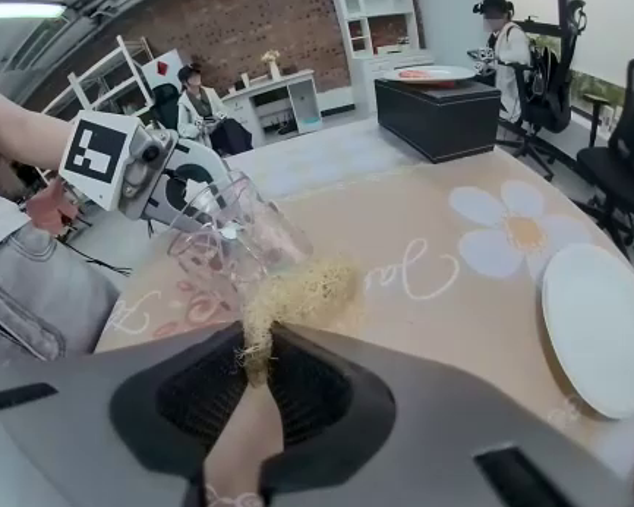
Compute the depth of point <341, 141> in camera coordinates. Point <341, 141> sits about 0.4 m away.
Please report how much more distance separates the camera from point <344, 112> than from point <295, 85>. By about 0.6 m.
Work out how far point <91, 95> is from the camera's viewpoint. Close to 1.6 m.
Please give distance of point <341, 141> from point <214, 34>. Roughly 3.0 m.
closer to camera: point <393, 285> or point <214, 34>? That's point <393, 285>.
If you measured straight from point <295, 85> to point <344, 112> with a ruler, what would you get? That's roughly 0.9 m.
what is distance of point <338, 24> to the camera Estimated at 1.9 m.
what's the real distance point <91, 95> to point <393, 285> About 4.1 m.
